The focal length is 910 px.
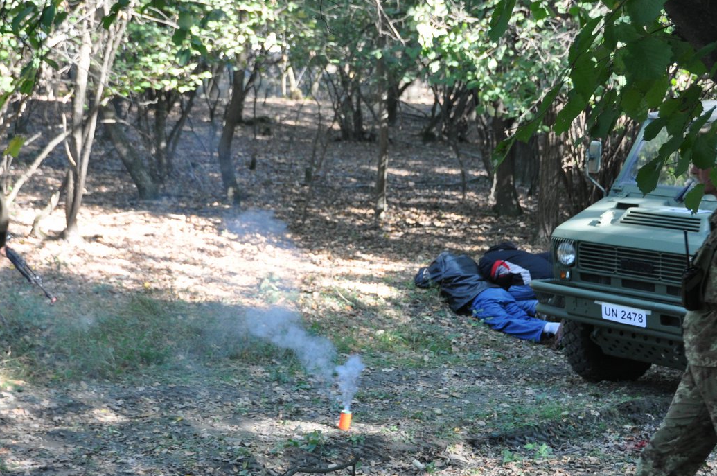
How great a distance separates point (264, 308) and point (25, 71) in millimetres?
5848

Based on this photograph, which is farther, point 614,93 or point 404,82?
point 404,82

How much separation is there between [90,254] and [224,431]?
6.55m

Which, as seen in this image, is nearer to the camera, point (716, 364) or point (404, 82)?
point (716, 364)

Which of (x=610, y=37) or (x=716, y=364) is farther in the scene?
(x=716, y=364)

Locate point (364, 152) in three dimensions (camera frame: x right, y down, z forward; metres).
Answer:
(0.14, -2.30, 24.65)

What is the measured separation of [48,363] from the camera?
7786 mm

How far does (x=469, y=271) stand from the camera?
11.5m

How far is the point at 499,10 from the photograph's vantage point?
126 inches

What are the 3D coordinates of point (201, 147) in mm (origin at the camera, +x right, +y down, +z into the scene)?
(-3743, -2145, 21723)

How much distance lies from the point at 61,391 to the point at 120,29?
5.39 metres

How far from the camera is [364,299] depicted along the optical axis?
11.1 metres

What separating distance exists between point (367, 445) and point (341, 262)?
7.41 m

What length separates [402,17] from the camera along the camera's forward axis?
1617 cm

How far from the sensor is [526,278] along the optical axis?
10.9 meters

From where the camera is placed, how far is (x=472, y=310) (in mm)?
10679

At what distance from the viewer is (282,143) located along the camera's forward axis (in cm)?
2479

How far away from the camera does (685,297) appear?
158 inches

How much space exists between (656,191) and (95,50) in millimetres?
7184

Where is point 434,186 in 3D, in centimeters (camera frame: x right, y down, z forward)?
(167, -113, 2025)

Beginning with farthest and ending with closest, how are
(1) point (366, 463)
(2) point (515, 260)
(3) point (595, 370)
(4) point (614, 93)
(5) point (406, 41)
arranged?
(5) point (406, 41)
(2) point (515, 260)
(3) point (595, 370)
(1) point (366, 463)
(4) point (614, 93)

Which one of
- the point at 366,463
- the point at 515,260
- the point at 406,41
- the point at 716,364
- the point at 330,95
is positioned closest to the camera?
the point at 716,364

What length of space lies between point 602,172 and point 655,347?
566 centimetres
